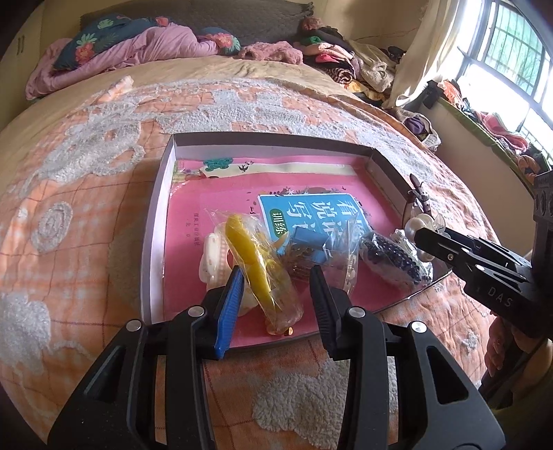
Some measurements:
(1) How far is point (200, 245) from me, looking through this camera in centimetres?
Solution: 17.3 centimetres
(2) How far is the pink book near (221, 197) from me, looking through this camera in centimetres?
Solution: 21.4 centimetres
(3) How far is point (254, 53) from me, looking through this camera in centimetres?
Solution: 96.8 centimetres
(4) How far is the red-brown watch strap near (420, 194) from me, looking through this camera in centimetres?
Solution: 18.9 centimetres
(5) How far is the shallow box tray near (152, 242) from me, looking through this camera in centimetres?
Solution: 13.6 centimetres
